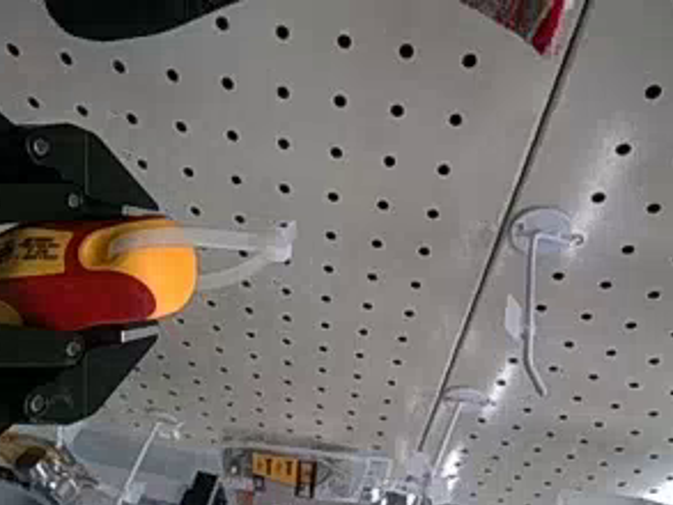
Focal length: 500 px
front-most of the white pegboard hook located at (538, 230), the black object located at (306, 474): the white pegboard hook
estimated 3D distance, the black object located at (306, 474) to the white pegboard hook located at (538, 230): 21.9cm
